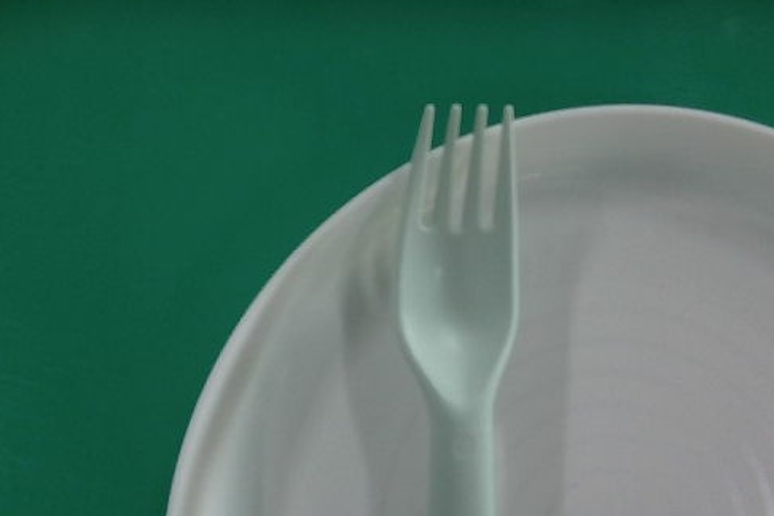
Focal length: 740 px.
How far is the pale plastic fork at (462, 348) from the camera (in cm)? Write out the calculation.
True span: about 2.2 cm
Edges: (405, 348), (510, 348)
Span in the image = 510 - 405 = 105 px
Distance from the camera = focal length * true span / span in the image = 740 * 2.2 / 105 = 15.5 cm
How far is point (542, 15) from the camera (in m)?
0.169
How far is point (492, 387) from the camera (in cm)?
15.5
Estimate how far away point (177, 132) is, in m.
0.166
